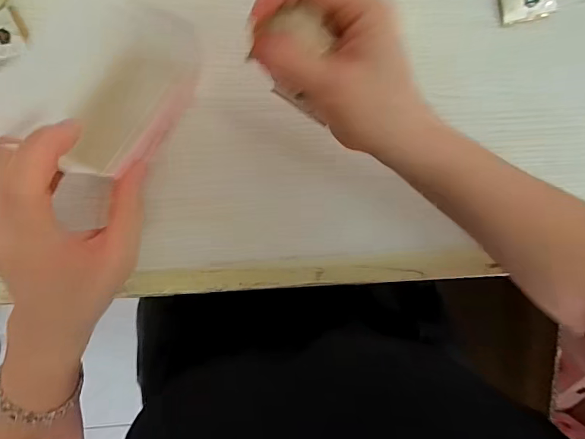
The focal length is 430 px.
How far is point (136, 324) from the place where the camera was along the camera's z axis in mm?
525

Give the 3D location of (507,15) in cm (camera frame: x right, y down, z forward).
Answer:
(17.1, -16.9, 35.8)

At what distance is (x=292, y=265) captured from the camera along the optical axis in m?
0.34

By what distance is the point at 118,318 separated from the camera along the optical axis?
1.673ft

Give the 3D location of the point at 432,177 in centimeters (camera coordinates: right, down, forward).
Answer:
(7.6, -2.5, 25.3)

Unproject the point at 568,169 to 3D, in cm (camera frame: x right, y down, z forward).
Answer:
(23.5, -4.8, 40.7)

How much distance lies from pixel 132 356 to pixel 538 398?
477 mm

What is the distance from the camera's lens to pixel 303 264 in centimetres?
34.2

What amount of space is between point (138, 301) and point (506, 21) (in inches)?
19.03

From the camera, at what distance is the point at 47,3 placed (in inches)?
11.63

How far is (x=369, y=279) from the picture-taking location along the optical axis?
0.35 m

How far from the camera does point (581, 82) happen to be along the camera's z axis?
1.253 ft

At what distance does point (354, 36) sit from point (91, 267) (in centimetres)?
18.1

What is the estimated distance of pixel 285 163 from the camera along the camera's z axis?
32.9cm

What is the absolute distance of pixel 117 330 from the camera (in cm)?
50.6
